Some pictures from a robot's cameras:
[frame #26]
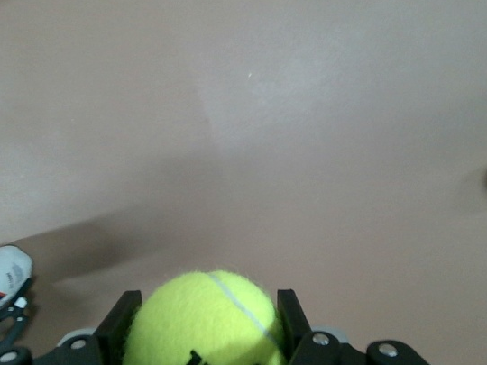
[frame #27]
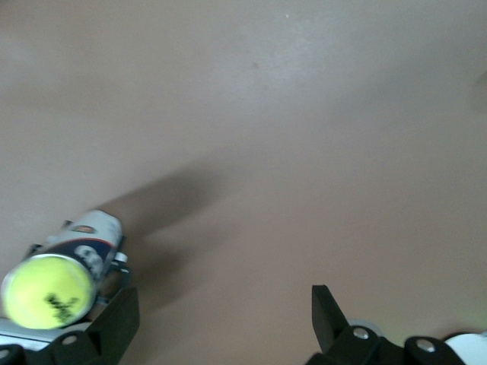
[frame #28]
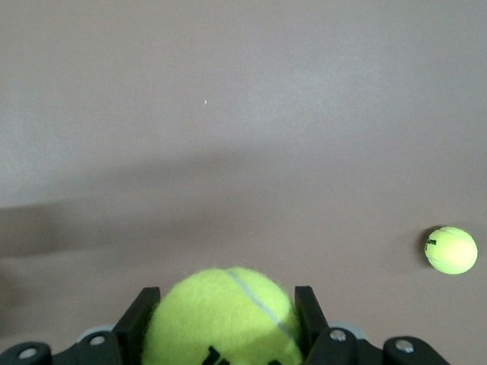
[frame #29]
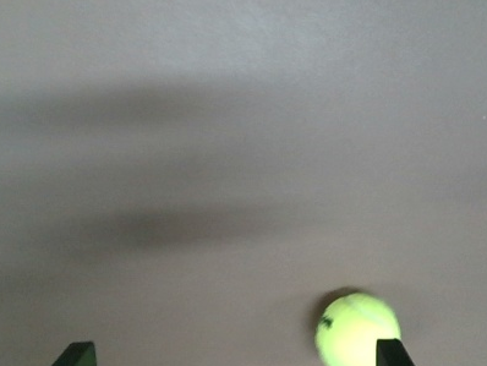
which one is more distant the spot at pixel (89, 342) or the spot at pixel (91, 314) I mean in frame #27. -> The spot at pixel (91, 314).
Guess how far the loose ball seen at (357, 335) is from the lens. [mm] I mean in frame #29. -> Roughly 365 mm.
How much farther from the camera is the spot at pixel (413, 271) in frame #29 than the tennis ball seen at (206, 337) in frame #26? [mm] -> 303 mm.
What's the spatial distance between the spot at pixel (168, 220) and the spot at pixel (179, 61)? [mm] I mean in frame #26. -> Roughly 232 mm.
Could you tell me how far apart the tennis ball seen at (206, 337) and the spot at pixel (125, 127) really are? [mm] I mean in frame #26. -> Roughly 435 mm.
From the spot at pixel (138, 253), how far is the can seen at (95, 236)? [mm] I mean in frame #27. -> Roughly 144 mm.
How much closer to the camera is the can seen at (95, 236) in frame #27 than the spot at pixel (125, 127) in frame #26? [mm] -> 126 mm.
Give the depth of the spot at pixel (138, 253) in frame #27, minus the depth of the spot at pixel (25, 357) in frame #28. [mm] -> 403 mm.
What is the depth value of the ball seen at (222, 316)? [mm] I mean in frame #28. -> Roughly 118 mm.
